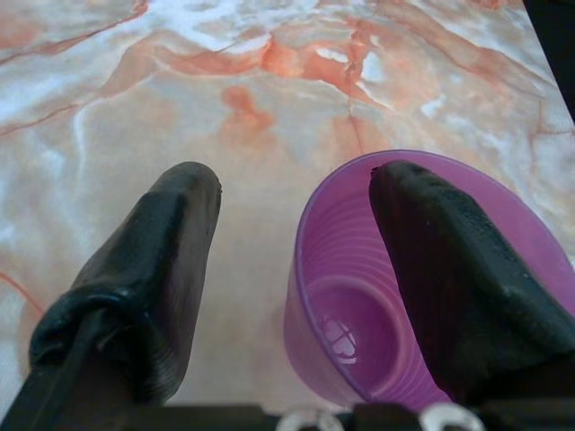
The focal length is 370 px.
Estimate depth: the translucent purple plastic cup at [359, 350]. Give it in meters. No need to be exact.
The translucent purple plastic cup at [359, 350] sits about 0.16 m away.
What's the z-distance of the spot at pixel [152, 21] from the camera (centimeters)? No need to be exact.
I'd estimate 26 cm.
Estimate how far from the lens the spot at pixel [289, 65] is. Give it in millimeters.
The depth is 255 mm.
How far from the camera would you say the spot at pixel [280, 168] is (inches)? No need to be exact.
It's roughly 8 in from the lens.
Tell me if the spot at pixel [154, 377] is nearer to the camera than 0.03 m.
Nope
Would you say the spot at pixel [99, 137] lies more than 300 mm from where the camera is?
Nope
